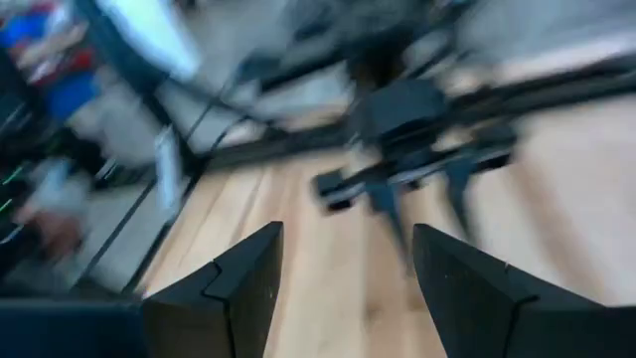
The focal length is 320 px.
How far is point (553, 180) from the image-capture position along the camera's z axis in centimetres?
36.2

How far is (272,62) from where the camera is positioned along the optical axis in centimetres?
74.6

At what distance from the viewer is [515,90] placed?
1.571ft

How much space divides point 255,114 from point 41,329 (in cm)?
51.0

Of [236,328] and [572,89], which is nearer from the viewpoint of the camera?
[236,328]

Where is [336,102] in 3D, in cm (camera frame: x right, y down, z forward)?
(3.6, -15.7, 64.8)

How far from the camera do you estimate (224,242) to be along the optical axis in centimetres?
45.8

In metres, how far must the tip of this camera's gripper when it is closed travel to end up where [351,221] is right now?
0.31

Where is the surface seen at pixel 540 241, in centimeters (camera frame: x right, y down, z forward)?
(21.8, 5.9, 31.5)

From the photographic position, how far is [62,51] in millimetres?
2766

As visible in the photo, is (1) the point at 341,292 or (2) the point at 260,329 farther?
(1) the point at 341,292

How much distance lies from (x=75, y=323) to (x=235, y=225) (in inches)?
17.83

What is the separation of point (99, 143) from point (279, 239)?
27.57 inches

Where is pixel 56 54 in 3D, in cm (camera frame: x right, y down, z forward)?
(-225.3, -109.2, 275.2)

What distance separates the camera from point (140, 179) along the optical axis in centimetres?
64.5

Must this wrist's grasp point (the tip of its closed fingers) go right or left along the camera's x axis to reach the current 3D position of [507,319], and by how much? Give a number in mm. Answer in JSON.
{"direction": "right", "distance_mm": 25}

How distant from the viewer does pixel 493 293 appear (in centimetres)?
6.4

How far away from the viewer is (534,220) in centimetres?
33.4

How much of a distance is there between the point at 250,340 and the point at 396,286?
28.0 cm

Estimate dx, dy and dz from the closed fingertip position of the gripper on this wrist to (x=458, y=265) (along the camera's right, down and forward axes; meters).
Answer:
(0.023, 0.001, -0.032)

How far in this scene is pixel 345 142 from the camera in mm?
533

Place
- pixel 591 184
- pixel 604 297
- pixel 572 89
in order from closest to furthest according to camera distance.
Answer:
1. pixel 604 297
2. pixel 591 184
3. pixel 572 89

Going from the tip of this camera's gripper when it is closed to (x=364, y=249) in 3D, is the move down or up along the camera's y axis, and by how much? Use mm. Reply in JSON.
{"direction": "down", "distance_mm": 60}

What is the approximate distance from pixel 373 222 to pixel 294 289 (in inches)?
4.88

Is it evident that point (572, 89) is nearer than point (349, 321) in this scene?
No

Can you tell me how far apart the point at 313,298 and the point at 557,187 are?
0.29m

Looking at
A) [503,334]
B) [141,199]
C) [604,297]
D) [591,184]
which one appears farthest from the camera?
[141,199]
